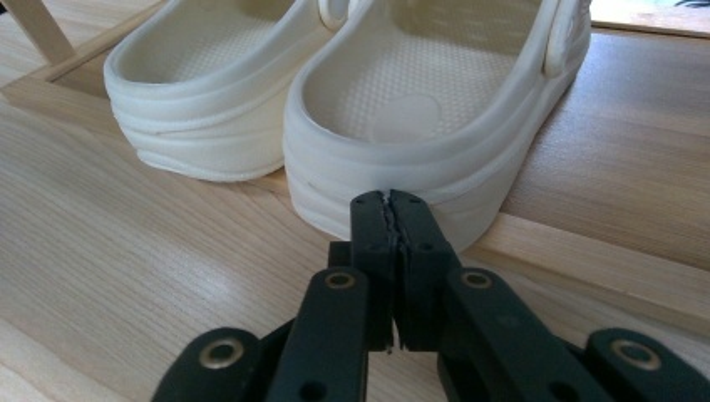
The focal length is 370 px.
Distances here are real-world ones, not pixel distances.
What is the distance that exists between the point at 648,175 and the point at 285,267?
0.547 ft

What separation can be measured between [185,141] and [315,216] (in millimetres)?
60

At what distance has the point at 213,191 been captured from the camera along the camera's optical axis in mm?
183

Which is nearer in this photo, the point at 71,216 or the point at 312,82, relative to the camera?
the point at 312,82

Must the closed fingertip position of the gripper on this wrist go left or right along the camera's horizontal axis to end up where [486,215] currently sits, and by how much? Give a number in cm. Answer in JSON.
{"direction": "right", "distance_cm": 3.9}

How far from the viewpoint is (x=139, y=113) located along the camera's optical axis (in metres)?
0.137

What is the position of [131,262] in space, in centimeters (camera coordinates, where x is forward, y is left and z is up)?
(16.1, 9.9, -2.7)

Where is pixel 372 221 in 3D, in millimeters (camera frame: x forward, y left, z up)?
(87, -4, -5)

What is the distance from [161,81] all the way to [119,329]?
110mm

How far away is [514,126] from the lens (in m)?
0.113

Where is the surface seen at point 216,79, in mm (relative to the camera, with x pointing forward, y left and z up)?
(132, 50, 44)

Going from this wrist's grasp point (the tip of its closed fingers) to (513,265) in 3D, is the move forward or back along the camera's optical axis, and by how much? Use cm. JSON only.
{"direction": "forward", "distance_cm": 2.8}

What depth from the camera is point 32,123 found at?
236 millimetres

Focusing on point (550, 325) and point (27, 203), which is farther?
point (27, 203)

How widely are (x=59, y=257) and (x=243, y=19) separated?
0.155m

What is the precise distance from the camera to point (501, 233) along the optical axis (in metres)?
0.143

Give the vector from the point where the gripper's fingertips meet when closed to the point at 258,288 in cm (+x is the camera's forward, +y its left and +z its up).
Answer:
(3.5, 4.8, -2.9)

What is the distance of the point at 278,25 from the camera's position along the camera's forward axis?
146 mm

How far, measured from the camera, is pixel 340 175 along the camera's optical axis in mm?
104

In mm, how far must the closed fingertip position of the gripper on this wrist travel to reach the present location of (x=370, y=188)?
13

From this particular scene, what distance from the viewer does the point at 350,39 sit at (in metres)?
0.162

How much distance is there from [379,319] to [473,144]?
5.2 cm

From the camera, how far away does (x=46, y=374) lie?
132 mm

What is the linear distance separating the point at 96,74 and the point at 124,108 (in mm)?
164

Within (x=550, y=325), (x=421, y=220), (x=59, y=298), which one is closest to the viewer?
(x=421, y=220)

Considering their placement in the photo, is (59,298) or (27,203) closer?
(59,298)

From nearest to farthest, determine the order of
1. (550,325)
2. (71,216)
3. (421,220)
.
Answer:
(421,220) → (550,325) → (71,216)
